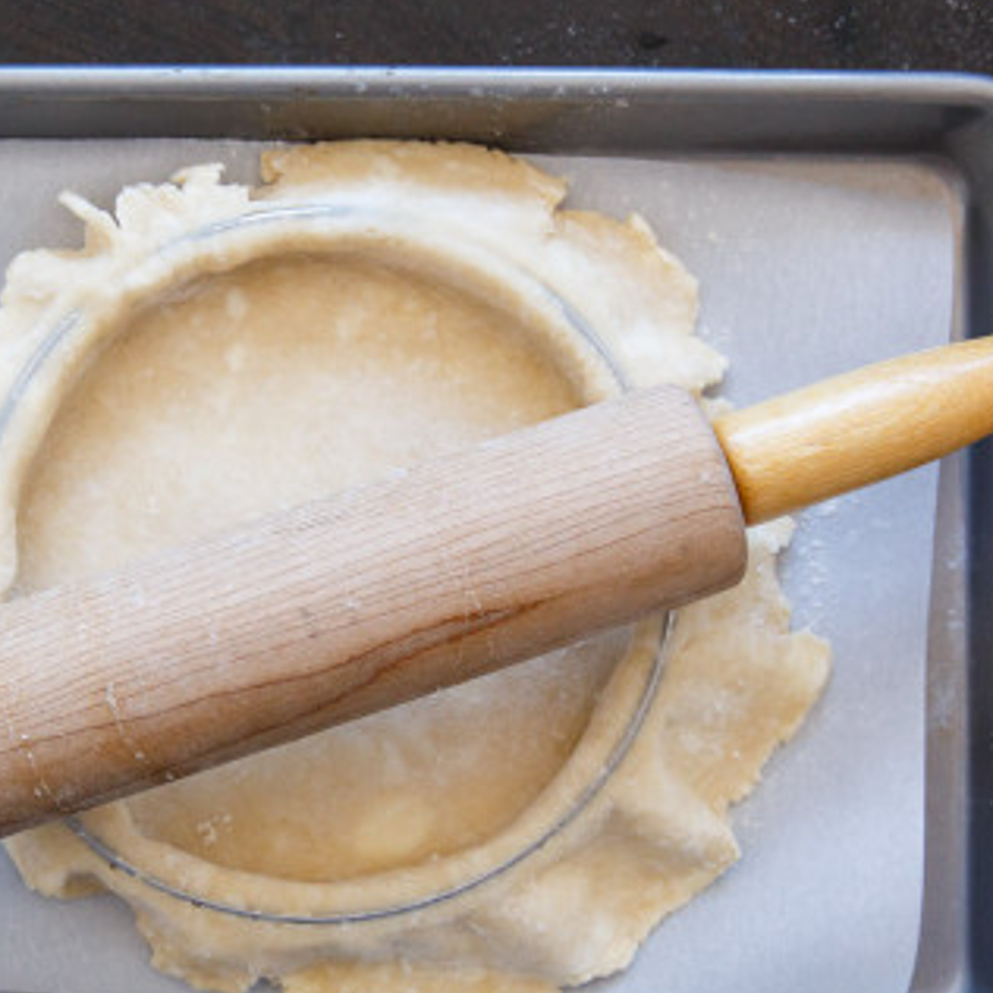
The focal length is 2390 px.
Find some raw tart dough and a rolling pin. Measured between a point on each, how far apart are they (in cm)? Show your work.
Raw tart dough: pixel (322, 406), depth ≈ 75.9 cm
Rolling pin: pixel (322, 614), depth ≈ 66.0 cm
Gap across the image ≈ 6.5 cm
Depth gap = 75.9 - 66.0 = 9.9 cm
Straight-line distance = √(gap across the image² + depth gap²) = √(6.5² + 9.9²) = 11.8 cm
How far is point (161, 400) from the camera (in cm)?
76.0
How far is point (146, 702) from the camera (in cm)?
66.2
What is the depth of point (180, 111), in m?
0.77
